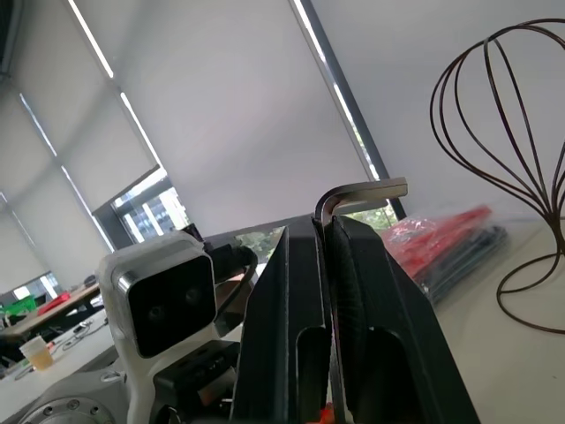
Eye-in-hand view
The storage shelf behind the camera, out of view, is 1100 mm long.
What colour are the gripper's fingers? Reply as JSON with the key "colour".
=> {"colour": "black"}
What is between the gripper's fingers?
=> A bent metal hex key is held between the gripper's fingers.
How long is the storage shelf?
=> 1100 mm
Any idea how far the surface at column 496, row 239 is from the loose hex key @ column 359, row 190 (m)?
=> Approx. 0.524 m
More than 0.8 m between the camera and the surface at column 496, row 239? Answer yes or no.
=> No
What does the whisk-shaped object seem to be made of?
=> Dark wire, probably metal
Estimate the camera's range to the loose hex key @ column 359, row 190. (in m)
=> Approx. 0.099 m
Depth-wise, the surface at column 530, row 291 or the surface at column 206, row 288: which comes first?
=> The surface at column 206, row 288
